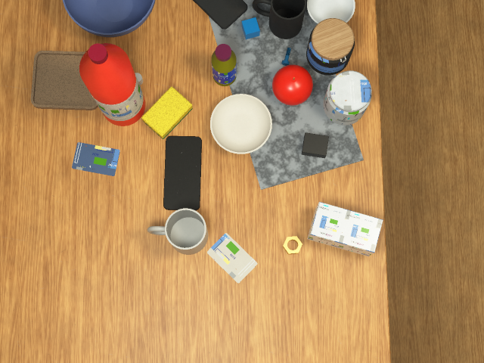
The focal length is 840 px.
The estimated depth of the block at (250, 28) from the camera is 1.67 meters.
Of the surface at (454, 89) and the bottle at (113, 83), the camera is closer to the bottle at (113, 83).
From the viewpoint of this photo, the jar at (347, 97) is 1.57 meters away.
